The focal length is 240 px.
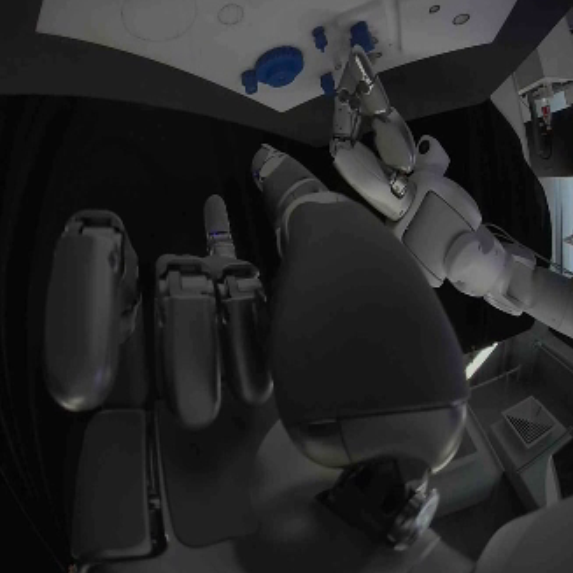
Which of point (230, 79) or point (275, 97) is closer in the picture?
point (230, 79)

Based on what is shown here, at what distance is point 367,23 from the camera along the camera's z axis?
6.76 inches

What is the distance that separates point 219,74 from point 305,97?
18.2 centimetres

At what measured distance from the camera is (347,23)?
17.1 centimetres

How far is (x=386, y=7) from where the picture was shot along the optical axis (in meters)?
0.154

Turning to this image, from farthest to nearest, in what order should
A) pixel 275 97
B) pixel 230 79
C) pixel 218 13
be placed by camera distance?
pixel 275 97
pixel 230 79
pixel 218 13

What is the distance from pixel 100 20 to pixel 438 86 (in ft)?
1.926

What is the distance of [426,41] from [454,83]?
0.253 metres

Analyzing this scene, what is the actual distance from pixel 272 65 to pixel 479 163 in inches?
49.55

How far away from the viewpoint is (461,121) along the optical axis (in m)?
0.876

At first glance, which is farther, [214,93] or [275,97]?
[275,97]

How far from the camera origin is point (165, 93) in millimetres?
232

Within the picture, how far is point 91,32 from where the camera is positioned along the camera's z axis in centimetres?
9.8

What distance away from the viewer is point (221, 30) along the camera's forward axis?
15.7cm

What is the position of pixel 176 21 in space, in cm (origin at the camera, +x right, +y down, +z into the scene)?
(-9.3, -17.4, 12.9)

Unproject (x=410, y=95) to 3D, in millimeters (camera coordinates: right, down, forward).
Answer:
(291, -332, 413)

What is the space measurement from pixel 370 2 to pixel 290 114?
29.8cm

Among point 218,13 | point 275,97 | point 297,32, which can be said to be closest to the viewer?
point 218,13

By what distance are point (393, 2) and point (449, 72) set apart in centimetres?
27.7

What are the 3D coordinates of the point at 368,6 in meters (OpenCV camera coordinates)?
(0.086, -0.212, 0.151)

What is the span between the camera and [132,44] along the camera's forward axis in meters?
0.132

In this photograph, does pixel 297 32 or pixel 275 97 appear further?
pixel 275 97

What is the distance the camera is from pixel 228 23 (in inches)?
5.94
